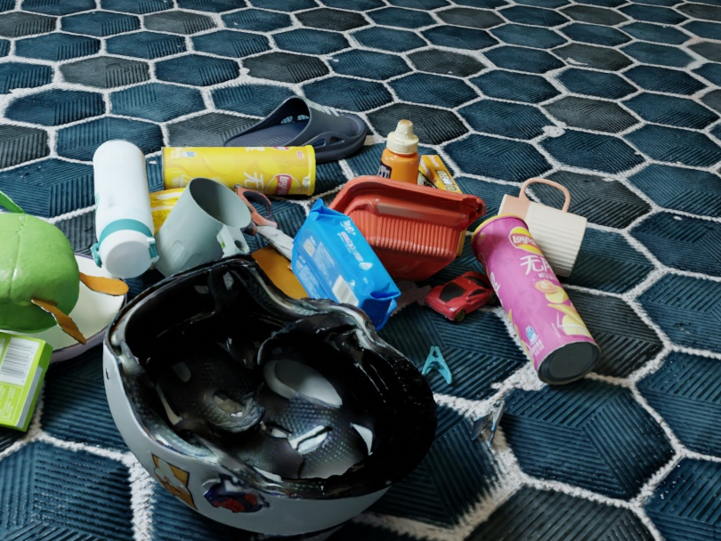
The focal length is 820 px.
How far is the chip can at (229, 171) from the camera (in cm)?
115.0
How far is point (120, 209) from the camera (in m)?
0.934
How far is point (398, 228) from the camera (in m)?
0.919
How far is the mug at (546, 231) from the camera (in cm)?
103.9
